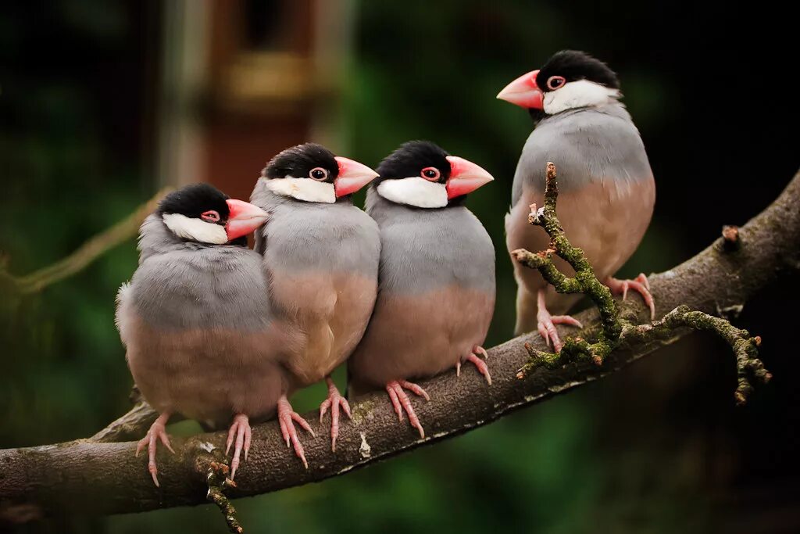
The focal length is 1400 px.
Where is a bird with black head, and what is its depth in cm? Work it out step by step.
Location: (581, 182)
Edge pixels: (560, 348), (581, 53)
Size in the image = √((581 - 560)² + (348 - 53)²) = 296 px
Physical size ≈ 10.0 cm
Distance = focal length · physical size / size in the image = 1400 · 10.0 / 296 = 47.3 cm
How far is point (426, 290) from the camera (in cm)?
43.8
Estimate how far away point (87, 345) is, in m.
0.627
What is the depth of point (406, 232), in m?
0.441
